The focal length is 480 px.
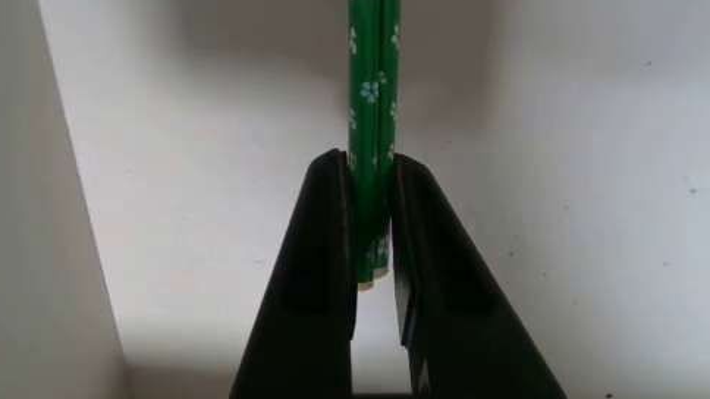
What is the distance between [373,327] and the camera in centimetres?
18.8

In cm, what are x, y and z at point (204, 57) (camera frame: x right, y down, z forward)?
(-4.7, -4.4, 14.6)

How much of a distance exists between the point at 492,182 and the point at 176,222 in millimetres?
114

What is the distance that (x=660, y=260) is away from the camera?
0.558 feet

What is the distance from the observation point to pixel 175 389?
0.221 metres

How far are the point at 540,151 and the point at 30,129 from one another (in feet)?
0.524

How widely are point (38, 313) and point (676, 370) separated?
23.4cm

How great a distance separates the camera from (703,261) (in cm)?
16.9

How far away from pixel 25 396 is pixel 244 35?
0.442ft

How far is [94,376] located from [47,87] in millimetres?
115

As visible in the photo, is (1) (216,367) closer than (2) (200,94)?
No

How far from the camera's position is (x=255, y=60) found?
0.146 m

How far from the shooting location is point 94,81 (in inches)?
5.91

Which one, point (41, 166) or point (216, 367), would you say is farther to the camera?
point (216, 367)

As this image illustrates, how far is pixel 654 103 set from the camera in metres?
0.145

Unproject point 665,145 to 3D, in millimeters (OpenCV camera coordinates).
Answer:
(96, -17, 151)

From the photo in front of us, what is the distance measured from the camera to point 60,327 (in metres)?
0.166

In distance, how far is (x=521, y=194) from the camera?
162mm

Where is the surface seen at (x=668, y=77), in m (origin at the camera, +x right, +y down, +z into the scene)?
(0.091, -0.036, 0.142)

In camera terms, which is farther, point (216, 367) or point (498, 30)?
point (216, 367)

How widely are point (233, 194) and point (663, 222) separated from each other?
0.146m
